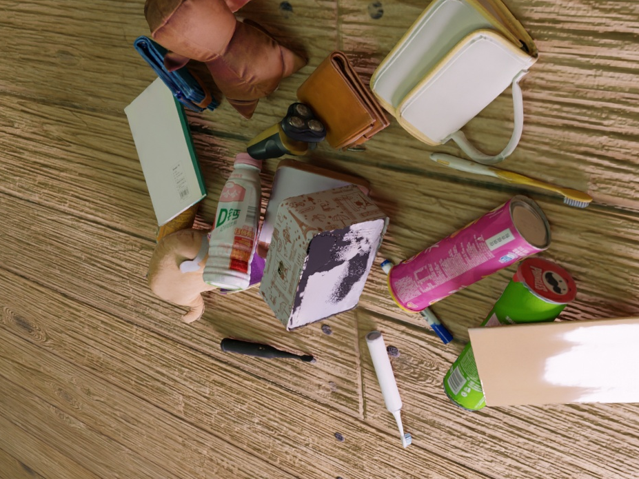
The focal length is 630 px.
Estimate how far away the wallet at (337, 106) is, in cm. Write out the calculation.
Edges: (317, 66), (367, 140)
Actual span across the line of sight ≈ 11.0 cm
Span in pixels = √((367 − 317)² + (140 − 66)²) = 89 px
Depth = focal length × actual span / span in pixels = 630 × 11.0 / 89 = 77.9 cm
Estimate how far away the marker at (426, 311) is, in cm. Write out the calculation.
Edges: (383, 261), (450, 342)
Actual span across the line of sight ≈ 14.9 cm
Span in pixels = √((450 − 383)² + (342 − 261)²) = 105 px
Depth = focal length × actual span / span in pixels = 630 × 14.9 / 105 = 89.4 cm
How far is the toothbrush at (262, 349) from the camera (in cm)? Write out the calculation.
Edges: (220, 343), (314, 358)
Actual span across the line of sight ≈ 17.3 cm
Span in pixels = √((314 − 220)² + (358 − 343)²) = 95 px
Depth = focal length × actual span / span in pixels = 630 × 17.3 / 95 = 114.7 cm
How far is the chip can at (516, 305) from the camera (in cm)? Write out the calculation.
Edges: (561, 266), (451, 400)
Actual span across the line of sight ≈ 22.1 cm
Span in pixels = √((561 − 451)² + (400 − 266)²) = 173 px
Depth = focal length × actual span / span in pixels = 630 × 22.1 / 173 = 80.5 cm
